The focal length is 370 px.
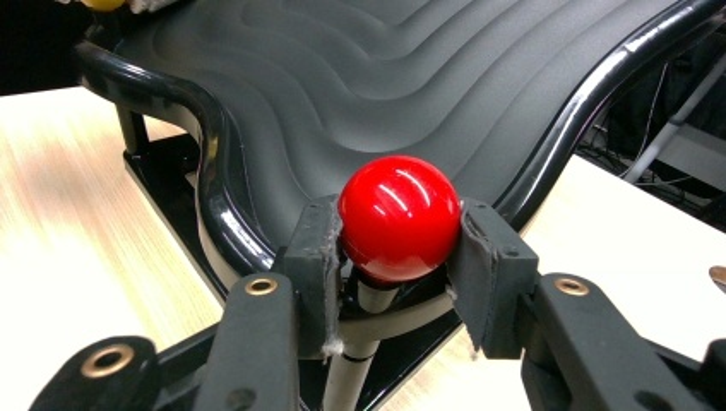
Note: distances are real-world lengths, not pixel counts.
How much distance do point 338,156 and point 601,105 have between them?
0.344ft

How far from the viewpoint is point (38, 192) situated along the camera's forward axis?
0.884ft

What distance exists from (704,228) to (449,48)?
0.392 meters

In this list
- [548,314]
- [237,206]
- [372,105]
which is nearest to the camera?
[548,314]

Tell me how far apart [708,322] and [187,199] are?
1.326 feet

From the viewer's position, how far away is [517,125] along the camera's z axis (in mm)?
144

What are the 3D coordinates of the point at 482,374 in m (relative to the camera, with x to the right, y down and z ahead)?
(0.072, 0.101, 0.222)

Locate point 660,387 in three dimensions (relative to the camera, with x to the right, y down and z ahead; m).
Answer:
(0.039, 0.024, 0.048)

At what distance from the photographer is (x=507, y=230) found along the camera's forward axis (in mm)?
84

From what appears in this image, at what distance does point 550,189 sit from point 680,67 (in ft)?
6.301

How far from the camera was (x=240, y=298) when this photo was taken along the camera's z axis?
0.216 feet

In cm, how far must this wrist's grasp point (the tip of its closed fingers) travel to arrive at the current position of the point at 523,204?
4.8

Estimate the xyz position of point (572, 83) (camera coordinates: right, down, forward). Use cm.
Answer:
(8.4, -4.9, 14.6)

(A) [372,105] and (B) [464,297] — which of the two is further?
(A) [372,105]

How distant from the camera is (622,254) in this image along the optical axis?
33.0 cm

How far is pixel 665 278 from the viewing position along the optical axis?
0.314 metres

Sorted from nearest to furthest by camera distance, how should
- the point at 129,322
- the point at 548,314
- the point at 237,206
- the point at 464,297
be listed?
1. the point at 548,314
2. the point at 464,297
3. the point at 237,206
4. the point at 129,322

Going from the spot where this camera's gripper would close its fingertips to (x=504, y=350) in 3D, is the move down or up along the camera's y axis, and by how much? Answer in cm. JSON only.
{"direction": "down", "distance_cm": 2.2}

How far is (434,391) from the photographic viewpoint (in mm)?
209

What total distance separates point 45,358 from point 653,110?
2011 mm

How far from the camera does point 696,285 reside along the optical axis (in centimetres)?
31.3

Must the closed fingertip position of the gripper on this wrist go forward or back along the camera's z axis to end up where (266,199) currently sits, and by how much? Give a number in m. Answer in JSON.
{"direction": "forward", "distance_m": 0.040}

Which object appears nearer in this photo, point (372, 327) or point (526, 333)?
point (526, 333)

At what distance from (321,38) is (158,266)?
0.174 metres

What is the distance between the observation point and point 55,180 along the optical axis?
0.925 feet

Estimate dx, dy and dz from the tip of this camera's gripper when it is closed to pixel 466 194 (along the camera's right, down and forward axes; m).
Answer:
(0.030, -0.013, 0.026)
